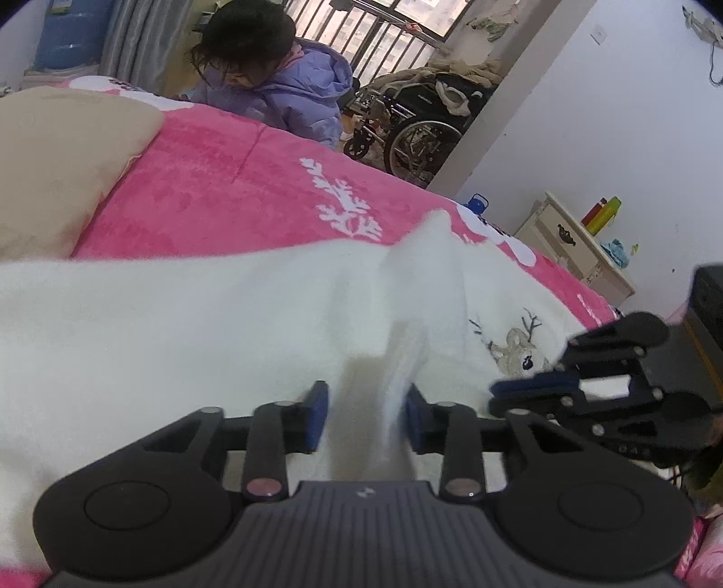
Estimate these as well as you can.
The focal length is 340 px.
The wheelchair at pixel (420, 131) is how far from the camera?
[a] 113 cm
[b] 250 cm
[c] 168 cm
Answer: c
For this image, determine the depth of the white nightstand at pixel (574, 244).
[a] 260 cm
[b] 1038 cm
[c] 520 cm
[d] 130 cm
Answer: d
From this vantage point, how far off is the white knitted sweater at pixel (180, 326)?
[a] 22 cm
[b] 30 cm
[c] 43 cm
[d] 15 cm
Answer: d
